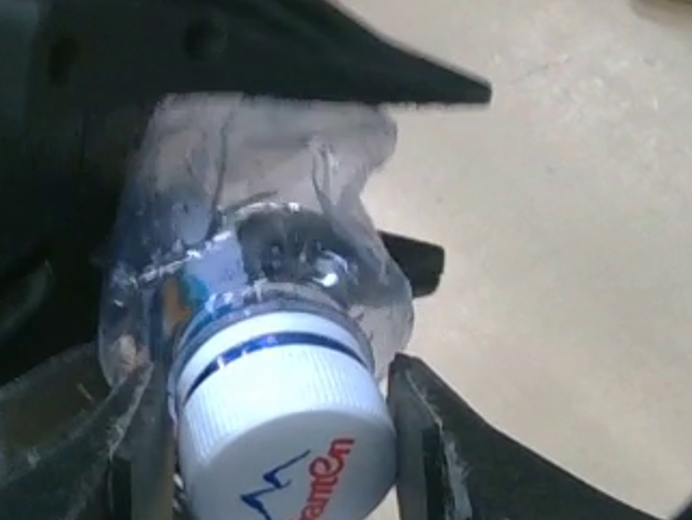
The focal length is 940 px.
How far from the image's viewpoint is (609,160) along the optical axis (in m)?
0.491

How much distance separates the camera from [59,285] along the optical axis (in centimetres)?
17.8

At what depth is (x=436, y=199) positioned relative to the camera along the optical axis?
50.3 centimetres

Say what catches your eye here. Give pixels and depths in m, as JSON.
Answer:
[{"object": "white cap", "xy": [285, 443], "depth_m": 0.126}]

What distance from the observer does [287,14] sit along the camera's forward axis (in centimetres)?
20.3

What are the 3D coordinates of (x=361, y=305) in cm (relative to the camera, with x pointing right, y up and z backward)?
(0.2, -0.7, -14.8)

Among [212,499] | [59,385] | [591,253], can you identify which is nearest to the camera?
[212,499]

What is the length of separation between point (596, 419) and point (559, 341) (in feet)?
0.130

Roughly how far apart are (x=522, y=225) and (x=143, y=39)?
14.06 inches

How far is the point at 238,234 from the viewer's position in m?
0.152

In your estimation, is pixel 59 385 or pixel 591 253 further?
pixel 591 253

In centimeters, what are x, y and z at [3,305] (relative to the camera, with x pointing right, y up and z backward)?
(-6.4, -0.8, -17.1)

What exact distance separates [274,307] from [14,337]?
6.0 centimetres

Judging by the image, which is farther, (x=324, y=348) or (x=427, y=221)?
(x=427, y=221)

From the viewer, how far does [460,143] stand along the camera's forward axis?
510mm

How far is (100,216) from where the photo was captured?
0.594 ft

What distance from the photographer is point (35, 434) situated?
17.9cm

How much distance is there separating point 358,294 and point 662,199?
0.366 meters
